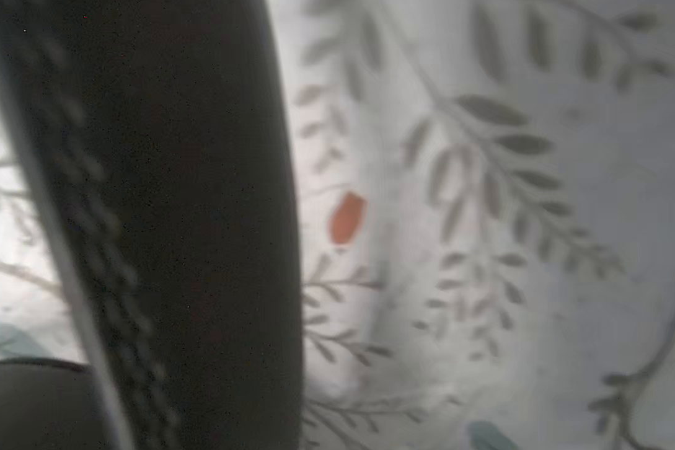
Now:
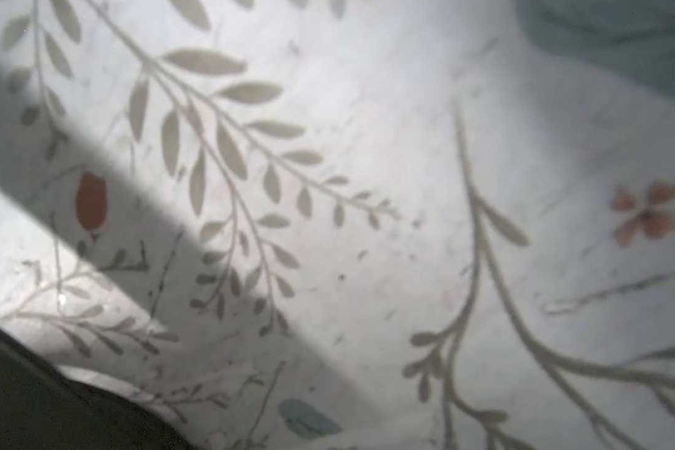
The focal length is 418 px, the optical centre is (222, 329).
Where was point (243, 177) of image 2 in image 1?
[496, 217]
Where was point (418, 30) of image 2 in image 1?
out of view
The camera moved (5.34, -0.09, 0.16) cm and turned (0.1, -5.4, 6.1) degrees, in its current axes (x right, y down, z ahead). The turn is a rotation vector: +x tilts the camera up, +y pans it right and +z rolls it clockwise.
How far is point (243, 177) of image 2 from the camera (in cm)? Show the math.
In image 1: (496, 217)
Lens distortion: small, but non-square pixels can throw off triangulation
Estimated depth ≈ 7.3 cm
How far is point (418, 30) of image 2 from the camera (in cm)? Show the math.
In image 1: out of view, so can't triangulate
Estimated depth ≈ 6.3 cm
